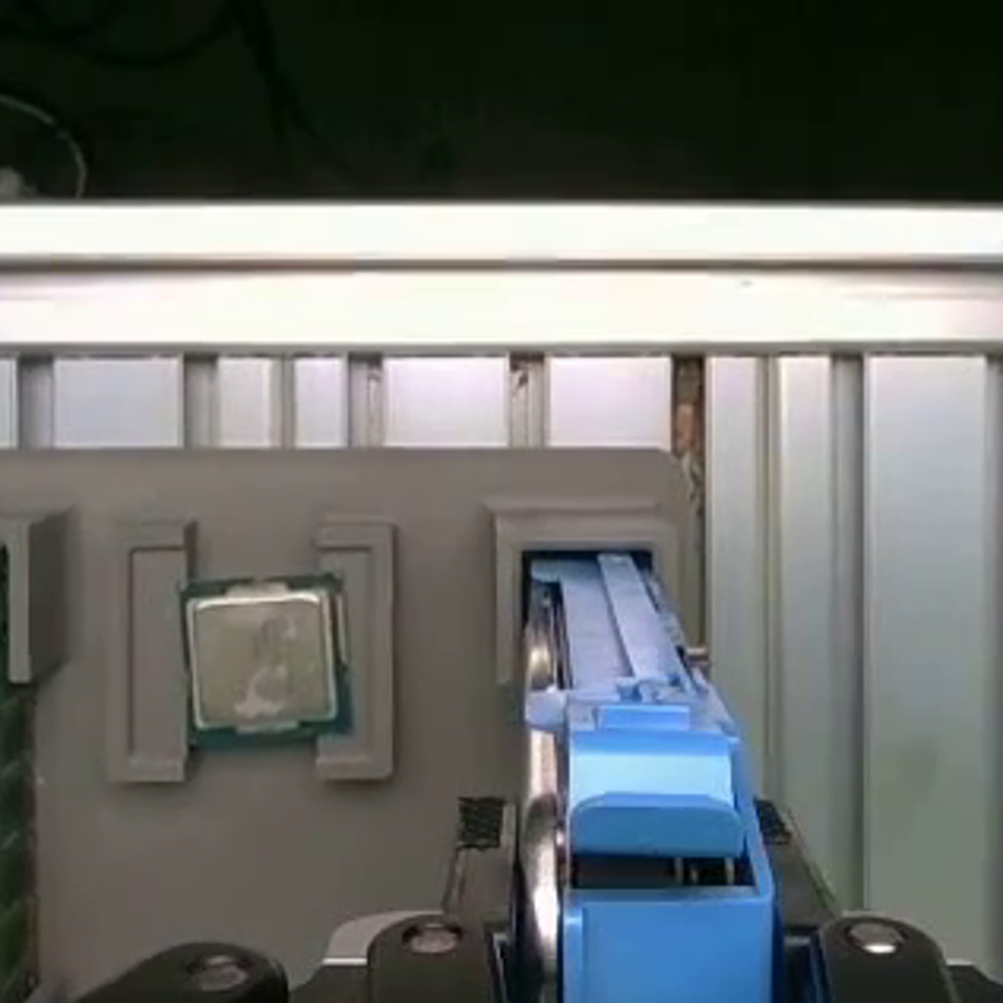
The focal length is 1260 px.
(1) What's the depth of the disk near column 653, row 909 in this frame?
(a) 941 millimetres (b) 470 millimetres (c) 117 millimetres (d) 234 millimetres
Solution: c
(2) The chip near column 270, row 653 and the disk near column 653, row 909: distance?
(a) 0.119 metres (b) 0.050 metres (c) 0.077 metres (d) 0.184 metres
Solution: d
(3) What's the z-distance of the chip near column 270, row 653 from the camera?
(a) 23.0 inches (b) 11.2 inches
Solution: b
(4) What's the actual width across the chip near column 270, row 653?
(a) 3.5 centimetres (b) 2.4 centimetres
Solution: a
